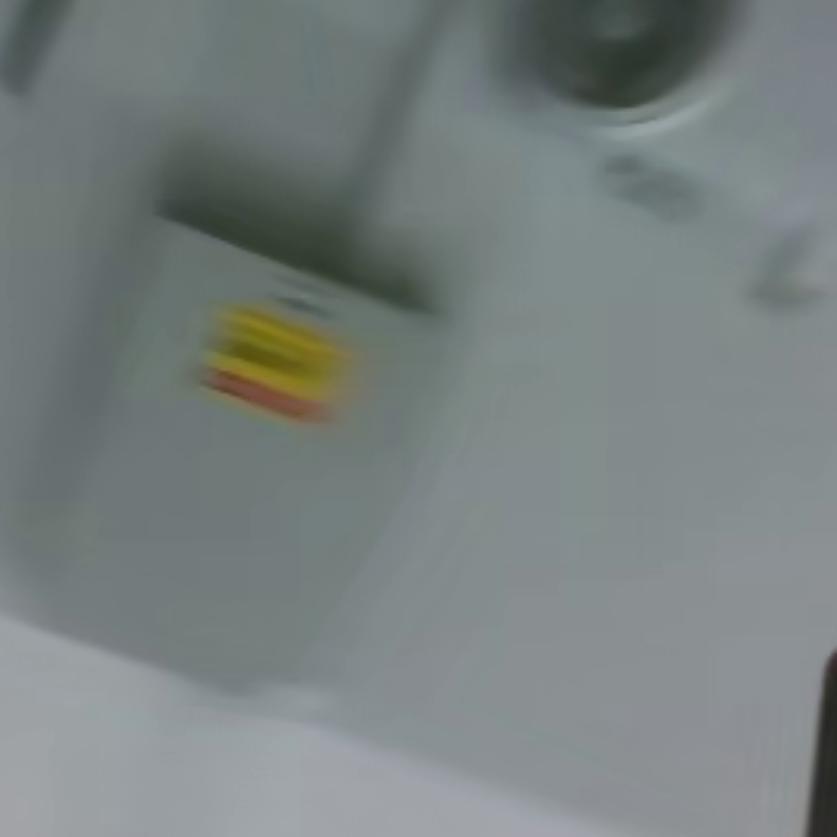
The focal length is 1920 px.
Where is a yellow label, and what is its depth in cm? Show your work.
Location: (271, 359)
Edge pixels: (213, 340), (341, 387)
Size in pixels = sqrt((341 - 213)^2 + (387 - 340)^2) = 136 px
Physical size ≈ 30.7 cm
Depth = focal length * physical size / size in pixels = 1920 * 30.7 / 136 = 433.4 cm
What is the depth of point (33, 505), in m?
4.371
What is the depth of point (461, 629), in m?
4.013
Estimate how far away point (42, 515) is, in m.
4.376
